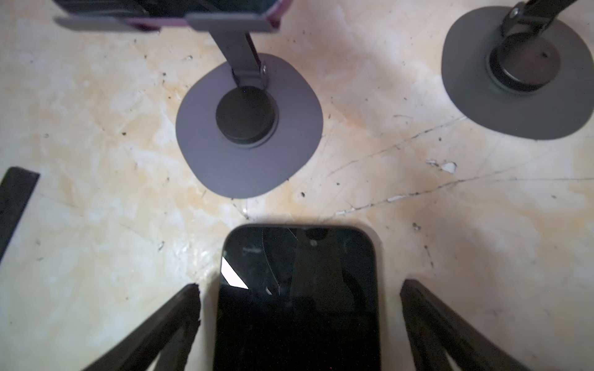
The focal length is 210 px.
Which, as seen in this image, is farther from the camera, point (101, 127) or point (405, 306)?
point (101, 127)

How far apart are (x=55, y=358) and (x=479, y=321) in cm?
20.2

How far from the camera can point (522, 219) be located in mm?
103

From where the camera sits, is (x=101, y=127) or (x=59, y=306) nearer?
(x=59, y=306)

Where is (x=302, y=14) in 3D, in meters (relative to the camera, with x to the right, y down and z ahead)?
(0.001, -0.104, 0.138)

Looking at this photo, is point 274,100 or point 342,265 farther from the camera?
point 274,100

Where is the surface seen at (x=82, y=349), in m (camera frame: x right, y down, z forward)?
(-0.107, 0.077, 0.101)

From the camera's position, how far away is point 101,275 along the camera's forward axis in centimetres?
10.8

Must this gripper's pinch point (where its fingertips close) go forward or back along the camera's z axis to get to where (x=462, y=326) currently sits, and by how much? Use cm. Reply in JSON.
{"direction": "back", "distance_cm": 3.0}

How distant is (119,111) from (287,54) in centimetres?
11.1

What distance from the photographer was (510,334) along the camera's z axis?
0.303 feet

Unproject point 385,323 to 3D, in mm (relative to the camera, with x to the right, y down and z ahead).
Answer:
(39, 62, 96)

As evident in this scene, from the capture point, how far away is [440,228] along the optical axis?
0.104 meters

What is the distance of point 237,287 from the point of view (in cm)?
10.0

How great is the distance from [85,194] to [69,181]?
0.046ft

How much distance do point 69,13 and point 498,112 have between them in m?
0.183

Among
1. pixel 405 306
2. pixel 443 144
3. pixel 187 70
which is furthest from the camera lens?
pixel 187 70

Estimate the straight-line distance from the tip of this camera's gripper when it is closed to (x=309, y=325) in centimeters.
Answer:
1.2

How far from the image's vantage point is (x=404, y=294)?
0.293 ft

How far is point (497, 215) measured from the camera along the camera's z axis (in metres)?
0.104

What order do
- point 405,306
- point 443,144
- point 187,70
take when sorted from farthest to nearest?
point 187,70 > point 443,144 > point 405,306

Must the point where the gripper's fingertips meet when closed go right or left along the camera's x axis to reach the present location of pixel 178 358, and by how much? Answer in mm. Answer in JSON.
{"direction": "left", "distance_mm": 50}

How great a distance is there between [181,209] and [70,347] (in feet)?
0.259

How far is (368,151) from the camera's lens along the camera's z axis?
0.378 ft

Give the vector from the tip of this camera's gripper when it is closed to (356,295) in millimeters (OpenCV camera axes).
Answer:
(27, -1, 2)

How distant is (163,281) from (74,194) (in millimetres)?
74

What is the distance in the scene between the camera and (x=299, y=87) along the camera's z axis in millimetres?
125
